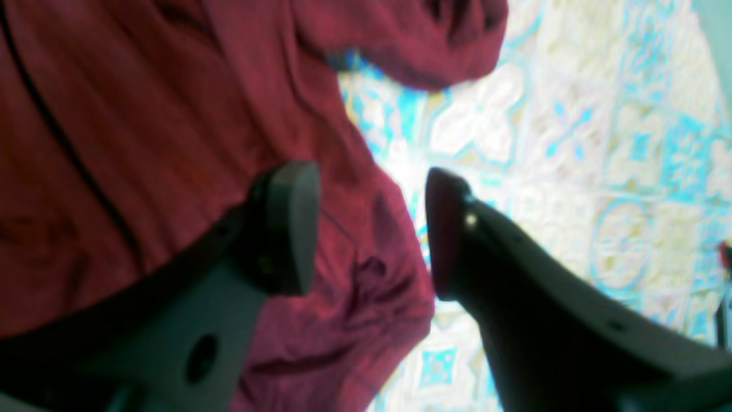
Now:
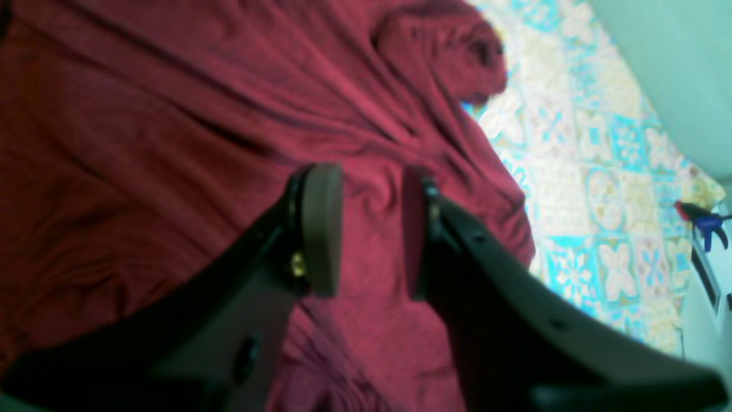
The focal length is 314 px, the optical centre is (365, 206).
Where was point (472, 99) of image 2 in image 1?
[424, 86]
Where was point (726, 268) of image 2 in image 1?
out of view
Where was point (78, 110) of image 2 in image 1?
out of view
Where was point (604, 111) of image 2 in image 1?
[666, 108]
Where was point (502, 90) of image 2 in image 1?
[490, 70]
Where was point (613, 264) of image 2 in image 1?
hidden
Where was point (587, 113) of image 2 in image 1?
[638, 110]
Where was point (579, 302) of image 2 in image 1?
hidden
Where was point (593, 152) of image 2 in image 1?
[628, 173]
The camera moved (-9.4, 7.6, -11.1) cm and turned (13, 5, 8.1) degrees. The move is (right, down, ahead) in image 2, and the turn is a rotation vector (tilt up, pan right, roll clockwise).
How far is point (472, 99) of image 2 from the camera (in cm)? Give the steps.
Same point in image 1: (424, 86)
Lens distortion: small
With the camera's turn undone = (424, 86) rotated by (-13, -5, -8.1) degrees = (382, 158)
Parallax in x = 382 - 472 = -90 px
Pixels from centre = 382 - 365 = 17 px
Depth = (focal length × move right - pixels from centre × move ahead) / parallax = (314 × (-9.4) - 17 × (-11.1)) / (-90) = (-2951.6 - (-188.7)) / (-90) = -2762.9 / (-90) = 30.7 cm
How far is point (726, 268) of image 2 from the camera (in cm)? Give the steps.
Same point in image 1: out of view, so can't triangulate
Estimated depth ≈ 53.5 cm
